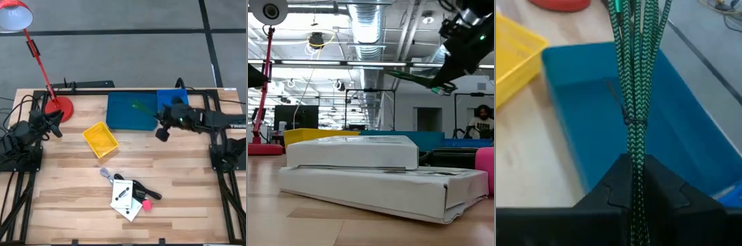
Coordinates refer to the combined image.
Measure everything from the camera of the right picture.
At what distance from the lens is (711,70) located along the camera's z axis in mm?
1947

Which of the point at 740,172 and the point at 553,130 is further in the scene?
the point at 553,130

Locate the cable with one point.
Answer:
[634, 81]

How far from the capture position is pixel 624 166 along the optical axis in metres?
0.089

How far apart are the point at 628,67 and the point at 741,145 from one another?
5.377 feet

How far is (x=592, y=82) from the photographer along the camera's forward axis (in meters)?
0.379

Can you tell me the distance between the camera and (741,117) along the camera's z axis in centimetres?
167.8

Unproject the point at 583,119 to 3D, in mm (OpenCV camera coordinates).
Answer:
(-54, -5, 333)

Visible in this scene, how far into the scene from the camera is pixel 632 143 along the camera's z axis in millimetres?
98

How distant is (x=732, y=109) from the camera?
171.0cm

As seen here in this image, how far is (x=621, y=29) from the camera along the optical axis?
10.2cm

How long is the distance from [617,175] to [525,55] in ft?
1.122

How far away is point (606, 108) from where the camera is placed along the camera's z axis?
35.5cm

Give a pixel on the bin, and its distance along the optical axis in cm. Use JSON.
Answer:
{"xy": [593, 123], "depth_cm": 33.4}

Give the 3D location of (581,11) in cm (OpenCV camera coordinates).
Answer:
(-8.6, -25.2, 50.4)

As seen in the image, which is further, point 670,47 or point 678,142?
point 670,47

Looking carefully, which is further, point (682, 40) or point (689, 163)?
point (682, 40)

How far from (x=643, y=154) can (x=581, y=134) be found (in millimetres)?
231
